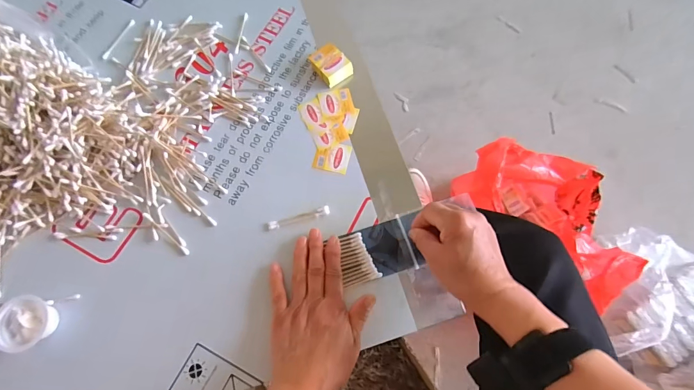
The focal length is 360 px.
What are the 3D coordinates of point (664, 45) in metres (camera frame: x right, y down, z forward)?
(0.930, -0.440, 1.061)

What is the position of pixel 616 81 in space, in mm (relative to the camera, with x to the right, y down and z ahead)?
(769, -324, 1033)

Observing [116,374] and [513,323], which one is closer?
[513,323]

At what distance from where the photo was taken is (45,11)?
20.77 inches

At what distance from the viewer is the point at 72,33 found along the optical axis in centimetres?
51.6

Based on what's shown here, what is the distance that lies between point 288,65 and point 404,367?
62.8cm

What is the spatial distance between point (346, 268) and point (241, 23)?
381 mm

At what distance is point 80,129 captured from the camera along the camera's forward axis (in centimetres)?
41.4

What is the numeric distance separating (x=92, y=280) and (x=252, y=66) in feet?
1.081

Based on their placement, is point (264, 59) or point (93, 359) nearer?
point (93, 359)

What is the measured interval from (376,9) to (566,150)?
2.139 feet

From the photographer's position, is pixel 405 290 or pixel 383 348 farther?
pixel 383 348

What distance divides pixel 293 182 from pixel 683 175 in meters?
1.044

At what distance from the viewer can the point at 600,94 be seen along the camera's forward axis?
1.016 m

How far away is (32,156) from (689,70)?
1.512 m

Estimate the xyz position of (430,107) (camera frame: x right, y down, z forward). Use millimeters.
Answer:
(234, -247, 1016)

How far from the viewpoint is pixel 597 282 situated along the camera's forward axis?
24.04 inches

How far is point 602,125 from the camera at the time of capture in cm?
98.7

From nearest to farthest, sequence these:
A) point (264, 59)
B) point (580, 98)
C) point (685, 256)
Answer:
1. point (264, 59)
2. point (685, 256)
3. point (580, 98)

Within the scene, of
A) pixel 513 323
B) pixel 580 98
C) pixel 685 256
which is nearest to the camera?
pixel 513 323

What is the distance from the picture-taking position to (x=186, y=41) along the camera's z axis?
0.508 m

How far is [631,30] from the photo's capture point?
3.486ft

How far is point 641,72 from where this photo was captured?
1.036 m
